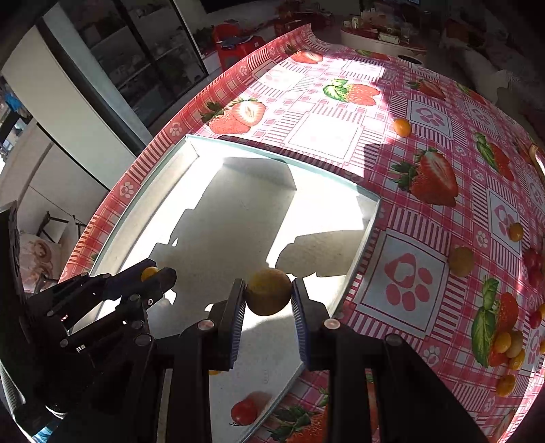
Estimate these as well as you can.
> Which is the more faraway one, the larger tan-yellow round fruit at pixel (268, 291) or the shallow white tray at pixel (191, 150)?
The shallow white tray.
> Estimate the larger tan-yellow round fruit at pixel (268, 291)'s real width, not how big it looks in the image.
About 29 mm, judging by the image.
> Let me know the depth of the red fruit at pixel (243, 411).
107 mm.
